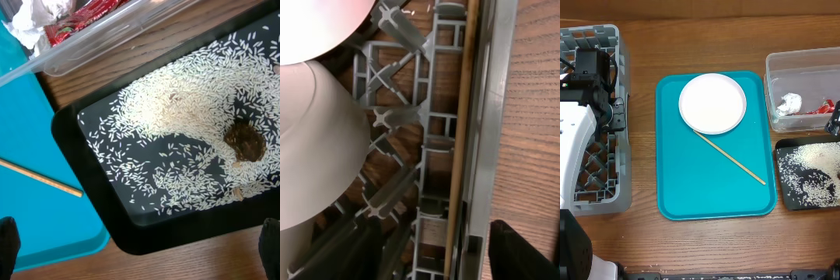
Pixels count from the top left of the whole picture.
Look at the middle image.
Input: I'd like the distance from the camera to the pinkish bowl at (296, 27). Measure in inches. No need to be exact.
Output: ~6 inches
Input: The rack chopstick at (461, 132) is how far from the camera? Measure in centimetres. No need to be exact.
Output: ~20 centimetres
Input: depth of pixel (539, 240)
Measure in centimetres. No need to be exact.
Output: ~22 centimetres
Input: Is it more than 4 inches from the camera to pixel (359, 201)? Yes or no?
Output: yes
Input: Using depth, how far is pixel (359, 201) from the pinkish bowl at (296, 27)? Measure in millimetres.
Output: ~159 millimetres
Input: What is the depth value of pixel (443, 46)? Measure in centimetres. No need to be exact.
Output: ~19 centimetres
